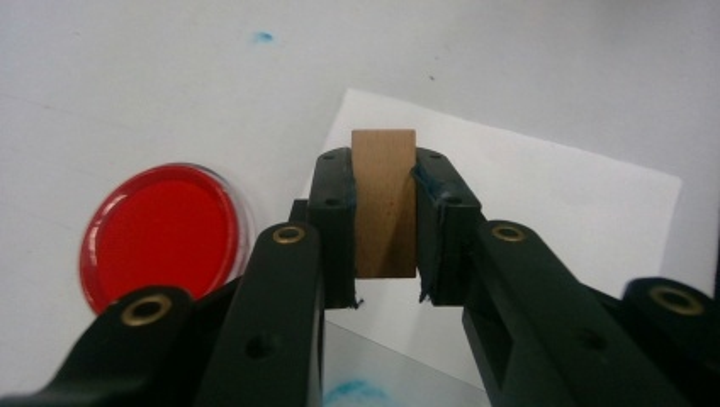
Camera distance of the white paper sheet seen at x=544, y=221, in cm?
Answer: ~15.4 centimeters
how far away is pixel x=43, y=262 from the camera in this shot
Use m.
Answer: ~0.186 meters
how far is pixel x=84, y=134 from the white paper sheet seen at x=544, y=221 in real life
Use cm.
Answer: ~24.5 centimeters
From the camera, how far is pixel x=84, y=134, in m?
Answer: ~0.208 meters
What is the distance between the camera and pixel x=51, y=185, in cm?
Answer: ~20.1 centimeters
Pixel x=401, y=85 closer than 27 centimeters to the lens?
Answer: yes
